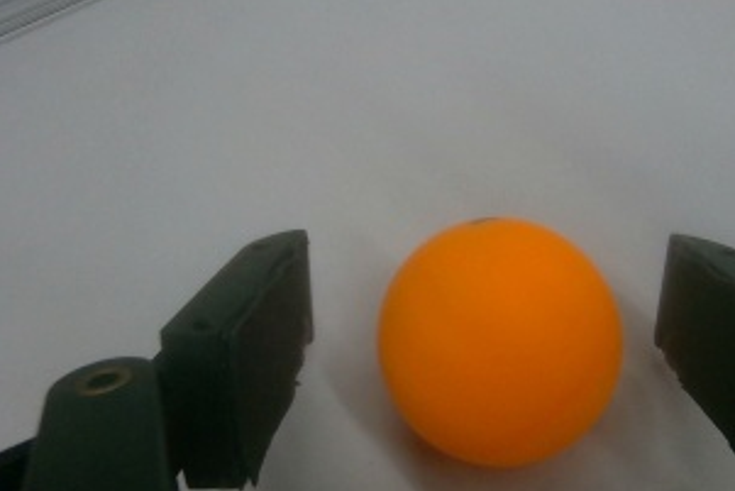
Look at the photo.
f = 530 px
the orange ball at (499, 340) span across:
0.039 meters
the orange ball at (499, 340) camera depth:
0.079 meters
